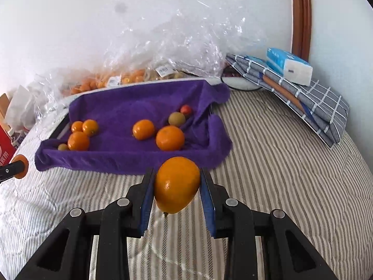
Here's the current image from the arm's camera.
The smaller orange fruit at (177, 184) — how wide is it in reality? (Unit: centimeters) 3.0
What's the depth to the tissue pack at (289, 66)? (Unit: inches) 11.1
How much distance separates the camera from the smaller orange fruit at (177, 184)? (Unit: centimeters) 10.0
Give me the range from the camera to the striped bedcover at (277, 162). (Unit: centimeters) 19.9
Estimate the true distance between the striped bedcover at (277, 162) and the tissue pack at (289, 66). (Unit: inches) 9.6
